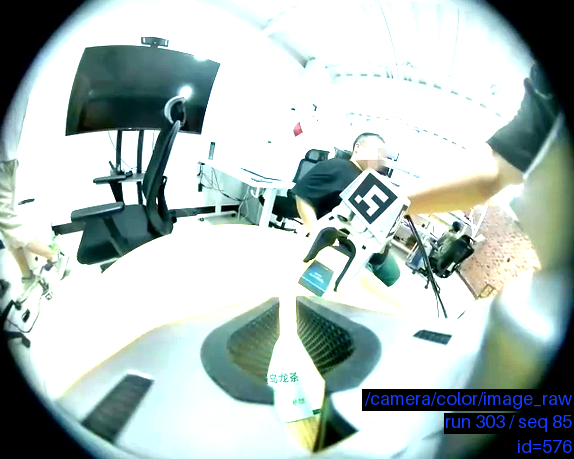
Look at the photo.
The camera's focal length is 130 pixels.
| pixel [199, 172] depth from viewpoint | 2.02 metres. |
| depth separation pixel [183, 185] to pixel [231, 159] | 0.47 metres. |
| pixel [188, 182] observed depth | 1.96 metres. |
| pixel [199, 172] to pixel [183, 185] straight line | 0.35 metres. |
